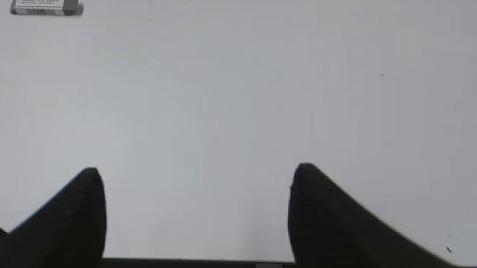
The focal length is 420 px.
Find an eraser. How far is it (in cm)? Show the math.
Pixel: (24, 5)
Endpoints: (11, 5), (78, 6)
Size in pixels = √((78 - 11)² + (6 - 5)²) = 67 px
True size ≈ 6.1 cm
Depth = focal length · true size / size in pixels = 420 · 6.1 / 67 = 38.2 cm
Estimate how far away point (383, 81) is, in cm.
36.5
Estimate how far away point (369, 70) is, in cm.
36.9
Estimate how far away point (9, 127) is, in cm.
34.6
